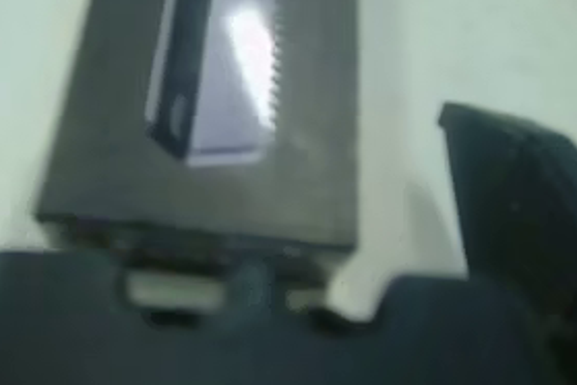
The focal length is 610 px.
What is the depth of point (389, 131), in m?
0.129
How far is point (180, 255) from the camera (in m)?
0.100
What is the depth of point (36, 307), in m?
0.053
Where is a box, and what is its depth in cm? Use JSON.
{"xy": [207, 127], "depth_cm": 10.4}
